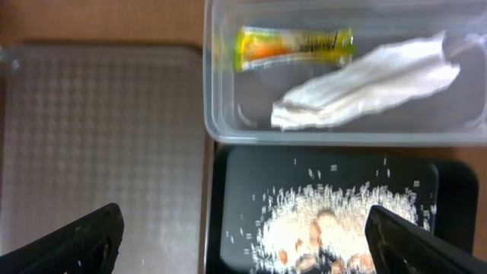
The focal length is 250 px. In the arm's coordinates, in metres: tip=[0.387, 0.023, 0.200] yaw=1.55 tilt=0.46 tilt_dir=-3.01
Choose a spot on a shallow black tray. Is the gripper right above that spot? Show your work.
Shallow black tray: pixel (253, 168)
Going straight down, the gripper lands at: (254, 169)
Error right in the picture ~ -0.002 m
Error up in the picture ~ 0.001 m
Picture right, in the arm's axes = (cos(yaw), sin(yaw)) = (cos(1.55), sin(1.55)) = (0.021, 1.000)
Picture up, in the arm's axes = (-sin(yaw), cos(yaw)) = (-1.000, 0.021)
Move = error right * picture right + error up * picture up = -0.002 * (0.021, 1.000) + 0.001 * (-1.000, 0.021) = (-0.001, -0.002) m
Target = tip + move = (0.387, 0.023) + (-0.001, -0.002) = (0.386, 0.021) m
Distance to move = sqrt((-0.001)**2 + (-0.002)**2) = 0.002 m
Lined up (within 0.02 m)? 0.002 < 0.02, so yes
